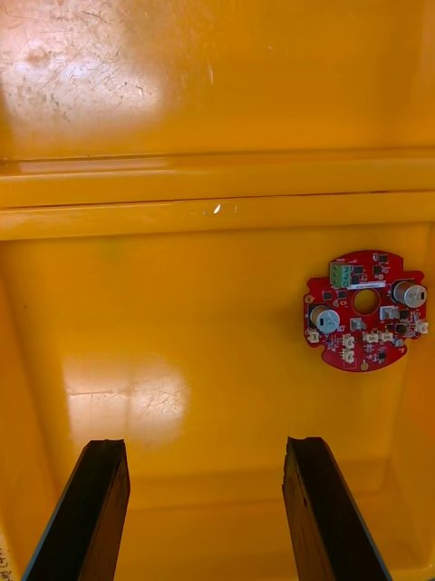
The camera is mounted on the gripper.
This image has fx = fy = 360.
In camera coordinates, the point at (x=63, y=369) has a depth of 271 millimetres.
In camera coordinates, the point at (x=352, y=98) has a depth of 218 millimetres.
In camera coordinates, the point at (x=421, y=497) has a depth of 284 millimetres.
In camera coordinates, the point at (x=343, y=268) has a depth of 244 millimetres.
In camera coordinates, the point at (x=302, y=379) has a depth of 285 millimetres.
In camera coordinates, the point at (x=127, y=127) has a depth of 217 millimetres.
